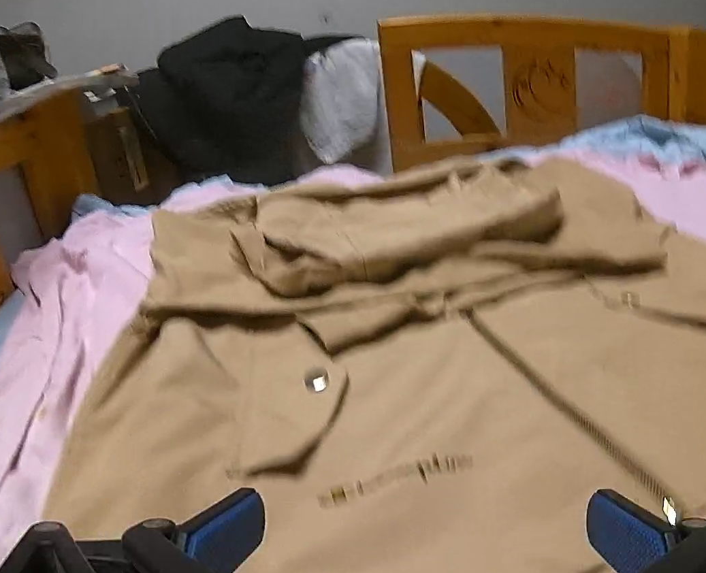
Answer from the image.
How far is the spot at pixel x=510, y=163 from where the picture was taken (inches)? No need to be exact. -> 24 inches
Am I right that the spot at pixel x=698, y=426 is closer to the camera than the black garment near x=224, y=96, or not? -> Yes
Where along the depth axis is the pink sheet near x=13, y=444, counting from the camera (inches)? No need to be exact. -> 11 inches
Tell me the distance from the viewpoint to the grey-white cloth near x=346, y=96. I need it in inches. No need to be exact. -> 42 inches
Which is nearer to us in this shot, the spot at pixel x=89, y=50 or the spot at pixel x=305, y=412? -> The spot at pixel x=305, y=412
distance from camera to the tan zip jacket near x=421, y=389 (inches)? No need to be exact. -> 11 inches
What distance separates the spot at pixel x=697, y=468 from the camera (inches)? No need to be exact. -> 8 inches
